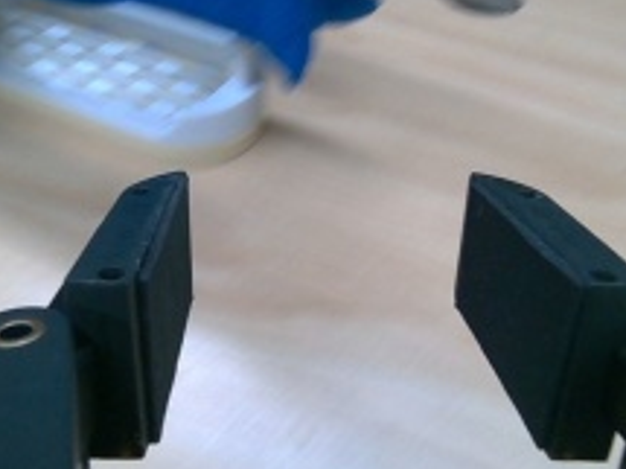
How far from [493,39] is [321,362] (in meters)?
0.225

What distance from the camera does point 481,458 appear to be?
7.04 inches

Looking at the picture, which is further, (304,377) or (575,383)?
(304,377)

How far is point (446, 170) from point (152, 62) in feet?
0.451

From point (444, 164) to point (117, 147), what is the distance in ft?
0.438

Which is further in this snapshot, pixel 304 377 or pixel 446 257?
pixel 446 257

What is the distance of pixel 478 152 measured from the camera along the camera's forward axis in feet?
0.891

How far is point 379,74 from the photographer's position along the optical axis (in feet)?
1.008

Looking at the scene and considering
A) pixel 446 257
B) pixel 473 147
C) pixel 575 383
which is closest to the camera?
pixel 575 383

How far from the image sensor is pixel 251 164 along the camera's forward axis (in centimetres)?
25.4

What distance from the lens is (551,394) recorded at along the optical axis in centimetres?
8.0

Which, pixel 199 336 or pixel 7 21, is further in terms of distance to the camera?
pixel 7 21

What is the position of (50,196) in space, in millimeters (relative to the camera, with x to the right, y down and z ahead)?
(-99, -14, 232)

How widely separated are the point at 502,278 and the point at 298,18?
13.5 cm

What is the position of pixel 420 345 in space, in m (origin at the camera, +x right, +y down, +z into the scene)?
(0.033, 0.034, 0.202)

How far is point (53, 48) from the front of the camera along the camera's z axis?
0.913 feet

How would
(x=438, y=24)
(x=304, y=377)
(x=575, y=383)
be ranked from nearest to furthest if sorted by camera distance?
1. (x=575, y=383)
2. (x=304, y=377)
3. (x=438, y=24)

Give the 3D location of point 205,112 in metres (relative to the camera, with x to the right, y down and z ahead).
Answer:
(-0.041, -0.046, 0.235)

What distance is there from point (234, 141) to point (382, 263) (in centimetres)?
7.7

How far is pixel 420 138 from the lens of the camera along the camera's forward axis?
275mm

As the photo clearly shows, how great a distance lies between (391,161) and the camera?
10.34 inches

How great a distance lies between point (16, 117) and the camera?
10.32 inches

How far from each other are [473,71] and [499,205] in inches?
9.58
